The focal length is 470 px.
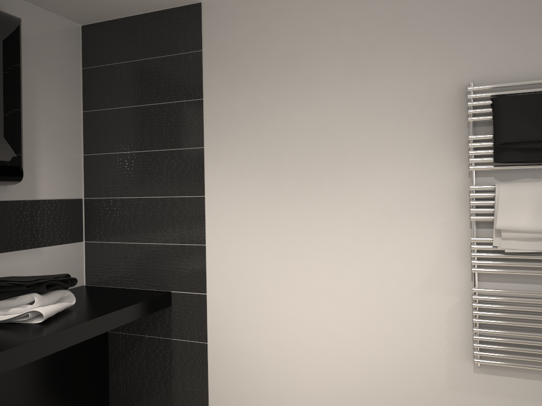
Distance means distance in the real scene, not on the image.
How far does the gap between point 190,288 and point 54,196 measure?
989 millimetres

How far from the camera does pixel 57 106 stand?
9.35 feet

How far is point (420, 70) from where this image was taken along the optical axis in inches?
88.5

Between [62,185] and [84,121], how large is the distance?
1.47ft

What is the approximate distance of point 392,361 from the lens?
90.3 inches

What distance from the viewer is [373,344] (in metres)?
2.33

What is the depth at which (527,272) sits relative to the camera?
80.2 inches

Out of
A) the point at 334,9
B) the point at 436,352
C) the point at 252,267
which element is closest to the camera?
the point at 436,352

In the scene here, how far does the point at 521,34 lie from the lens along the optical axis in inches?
82.3

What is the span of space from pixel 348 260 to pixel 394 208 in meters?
0.35

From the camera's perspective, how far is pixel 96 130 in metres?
2.99

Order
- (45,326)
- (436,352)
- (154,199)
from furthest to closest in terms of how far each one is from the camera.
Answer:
(154,199), (436,352), (45,326)

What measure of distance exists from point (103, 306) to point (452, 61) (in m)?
2.11

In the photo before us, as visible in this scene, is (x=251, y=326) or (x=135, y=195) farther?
(x=135, y=195)

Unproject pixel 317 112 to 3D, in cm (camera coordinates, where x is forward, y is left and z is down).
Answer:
(244, -24, -39)

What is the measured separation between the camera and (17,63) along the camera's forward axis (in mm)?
2325

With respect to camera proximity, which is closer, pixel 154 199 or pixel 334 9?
pixel 334 9

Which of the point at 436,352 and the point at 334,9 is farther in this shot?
the point at 334,9

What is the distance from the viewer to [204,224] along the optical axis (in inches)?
106

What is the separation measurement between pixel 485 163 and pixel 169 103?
5.75 ft

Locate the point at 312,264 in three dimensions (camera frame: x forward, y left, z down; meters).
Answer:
(2.45, -0.21, 0.40)

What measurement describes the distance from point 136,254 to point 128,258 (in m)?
0.07

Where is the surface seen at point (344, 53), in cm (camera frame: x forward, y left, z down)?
(239, -38, -69)
